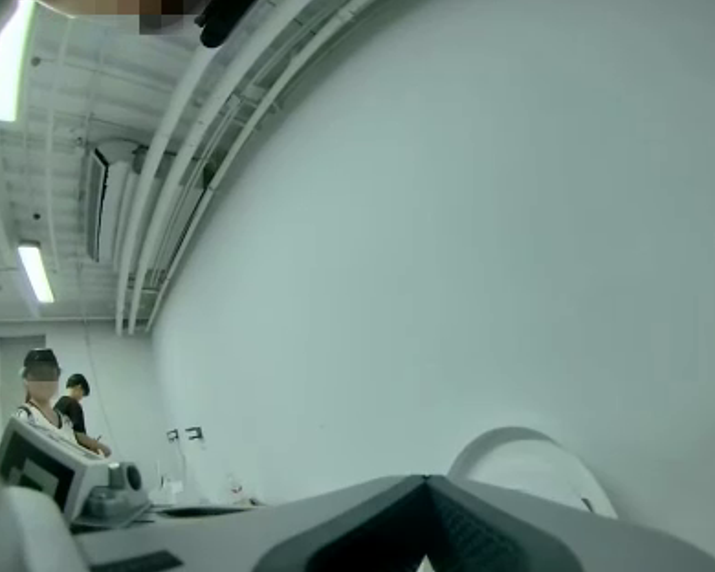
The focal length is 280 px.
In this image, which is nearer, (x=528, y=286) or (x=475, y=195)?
(x=528, y=286)

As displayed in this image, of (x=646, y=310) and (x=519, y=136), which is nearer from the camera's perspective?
(x=646, y=310)

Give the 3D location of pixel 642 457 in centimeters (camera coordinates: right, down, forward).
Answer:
(52.1, 30.7, 27.5)

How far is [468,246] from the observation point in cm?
63.1

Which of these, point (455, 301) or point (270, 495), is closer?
point (455, 301)

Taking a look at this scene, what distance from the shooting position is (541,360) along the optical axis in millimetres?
465

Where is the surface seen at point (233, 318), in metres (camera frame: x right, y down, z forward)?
(-0.696, 0.162, 1.558)

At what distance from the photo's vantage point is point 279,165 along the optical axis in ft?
4.569

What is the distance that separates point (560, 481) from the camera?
34.0 cm

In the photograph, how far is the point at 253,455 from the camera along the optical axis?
1.311 m

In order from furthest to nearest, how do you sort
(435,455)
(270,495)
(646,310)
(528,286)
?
(270,495)
(435,455)
(528,286)
(646,310)

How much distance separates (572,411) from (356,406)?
0.617 meters

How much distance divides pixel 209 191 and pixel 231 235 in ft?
1.591

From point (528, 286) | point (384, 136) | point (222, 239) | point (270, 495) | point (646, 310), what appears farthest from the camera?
point (222, 239)

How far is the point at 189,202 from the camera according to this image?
2.122 m

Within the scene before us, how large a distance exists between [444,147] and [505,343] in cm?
55.4

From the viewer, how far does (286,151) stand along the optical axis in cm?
137.1

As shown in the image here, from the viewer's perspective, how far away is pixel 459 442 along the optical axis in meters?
0.561

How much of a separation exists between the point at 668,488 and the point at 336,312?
996mm

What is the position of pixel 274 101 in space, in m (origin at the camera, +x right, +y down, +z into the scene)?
(-0.500, -1.032, 1.495)

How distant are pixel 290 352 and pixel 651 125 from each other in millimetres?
1309

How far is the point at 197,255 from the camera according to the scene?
7.336ft

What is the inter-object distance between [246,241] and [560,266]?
1.472m
